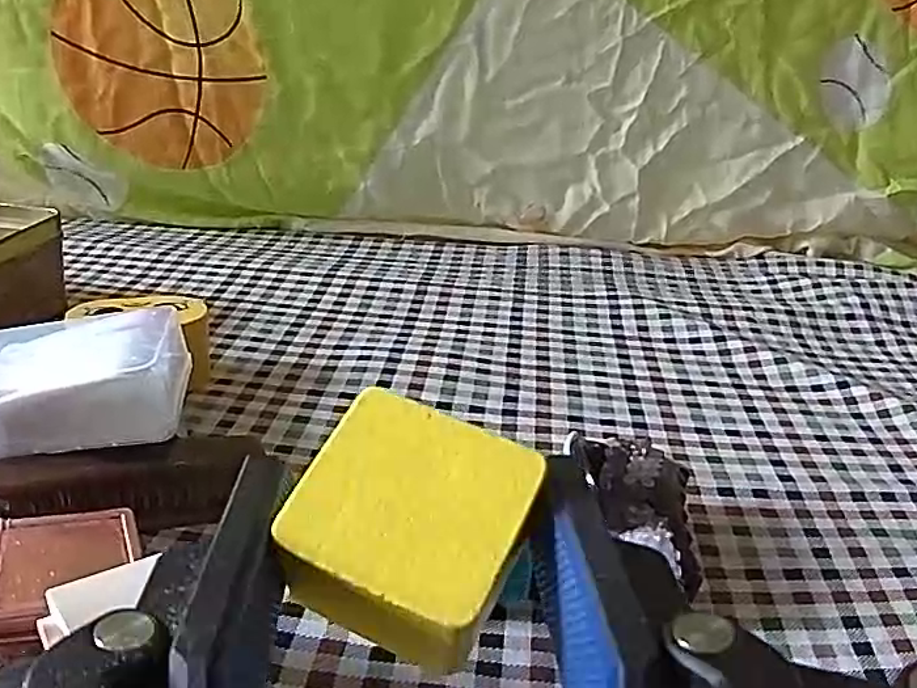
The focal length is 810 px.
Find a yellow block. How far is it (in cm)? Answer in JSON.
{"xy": [400, 528], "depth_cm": 10.0}
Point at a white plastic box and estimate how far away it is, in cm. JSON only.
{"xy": [102, 382], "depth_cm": 22.2}
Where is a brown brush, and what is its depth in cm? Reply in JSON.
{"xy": [182, 481], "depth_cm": 23.2}
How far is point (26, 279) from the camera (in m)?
0.370
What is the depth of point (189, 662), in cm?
7.3
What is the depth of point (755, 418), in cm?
32.3
